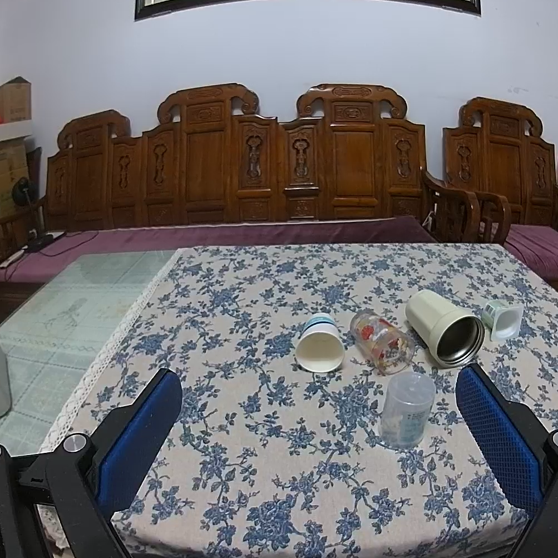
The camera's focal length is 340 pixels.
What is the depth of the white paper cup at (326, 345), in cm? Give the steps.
Actual span ≈ 7.0 cm
Edge pixels: (299, 335), (344, 352)
Apparent span = √((344 - 299)² + (352 - 335)²) = 48 px
Depth = focal length · actual span / apparent span = 340 · 7.0 / 48 = 49.6 cm
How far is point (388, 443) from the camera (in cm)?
37.1
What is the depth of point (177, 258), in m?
0.88
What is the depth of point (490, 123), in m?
1.49
